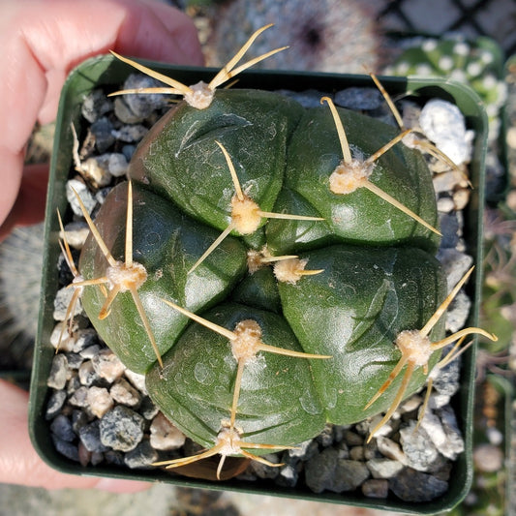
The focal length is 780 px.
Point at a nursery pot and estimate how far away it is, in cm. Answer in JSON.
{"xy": [250, 79], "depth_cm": 14.4}
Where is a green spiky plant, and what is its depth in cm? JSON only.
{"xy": [227, 287], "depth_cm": 11.3}
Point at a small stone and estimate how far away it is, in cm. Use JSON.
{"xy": [446, 130], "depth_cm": 14.1}
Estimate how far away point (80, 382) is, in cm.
14.0
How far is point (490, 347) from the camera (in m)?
0.178
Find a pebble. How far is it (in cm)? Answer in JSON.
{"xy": [334, 472], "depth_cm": 13.6}
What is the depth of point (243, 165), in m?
0.111
